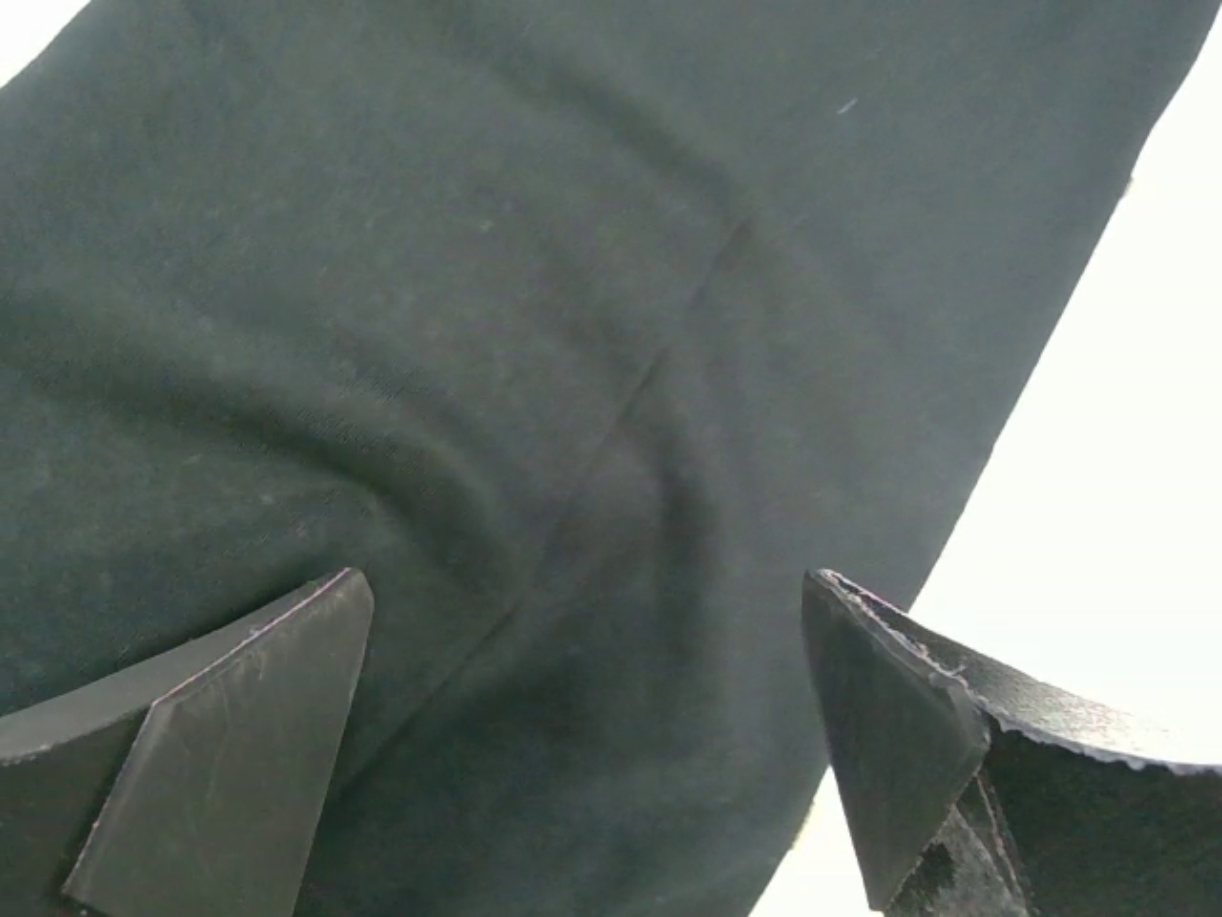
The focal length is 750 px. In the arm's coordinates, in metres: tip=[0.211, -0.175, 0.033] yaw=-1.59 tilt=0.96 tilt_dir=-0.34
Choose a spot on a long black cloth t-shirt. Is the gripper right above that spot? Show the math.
Long black cloth t-shirt: at (583, 319)
Where the gripper would land: (544, 577)
Offset right in the image ≈ 0.007 m
Offset up in the image ≈ 0.059 m
Image right, in the arm's axes = (cos(yaw), sin(yaw)) = (cos(-1.59), sin(-1.59)) = (-0.019, -1.000)
Image up, in the arm's axes = (-sin(yaw), cos(yaw)) = (1.000, -0.019)
Move = offset right · image right + offset up · image up = 0.007 · (-0.019, -1.000) + 0.059 · (1.000, -0.019) = (0.059, -0.008) m
New position = tip + move = (0.211, -0.175) + (0.059, -0.008) = (0.270, -0.183) m
Length of the move = √(0.059² + (-0.008)²) = 0.060 m
Lined up (within 0.02 m)? 0.060 ≥ 0.02, so no
